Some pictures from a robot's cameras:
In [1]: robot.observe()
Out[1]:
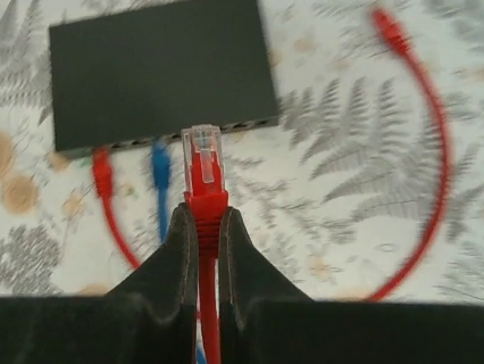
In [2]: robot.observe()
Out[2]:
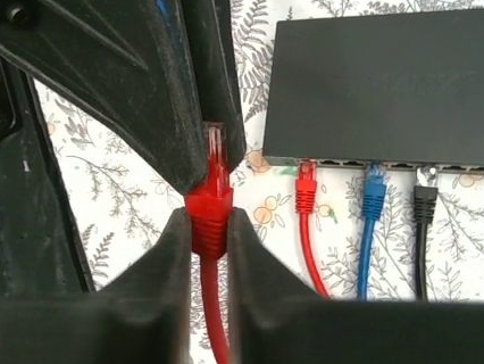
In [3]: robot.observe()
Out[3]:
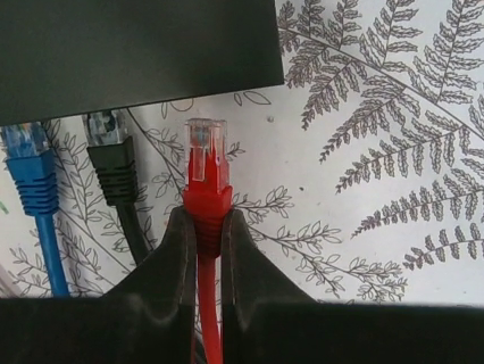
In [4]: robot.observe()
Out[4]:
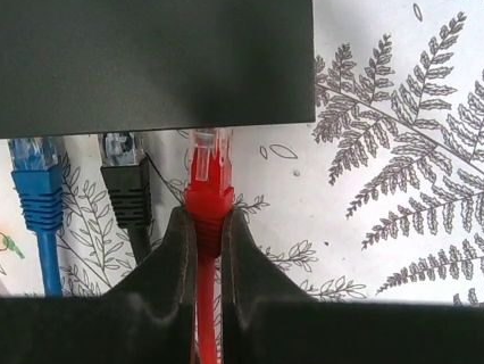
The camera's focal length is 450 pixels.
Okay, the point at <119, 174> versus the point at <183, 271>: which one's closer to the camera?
The point at <183, 271>
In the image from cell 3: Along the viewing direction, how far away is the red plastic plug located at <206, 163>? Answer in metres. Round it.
0.13 m
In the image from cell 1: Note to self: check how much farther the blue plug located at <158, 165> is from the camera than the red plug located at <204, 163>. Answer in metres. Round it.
0.16 m
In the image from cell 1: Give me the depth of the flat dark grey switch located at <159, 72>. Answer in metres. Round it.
0.31 m
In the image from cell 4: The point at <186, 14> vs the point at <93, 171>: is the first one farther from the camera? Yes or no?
No
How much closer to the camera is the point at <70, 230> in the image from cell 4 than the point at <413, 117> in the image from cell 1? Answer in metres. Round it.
0.16 m
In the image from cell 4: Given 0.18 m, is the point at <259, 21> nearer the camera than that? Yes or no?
Yes
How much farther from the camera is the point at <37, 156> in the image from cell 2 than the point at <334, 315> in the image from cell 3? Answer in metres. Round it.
0.35 m
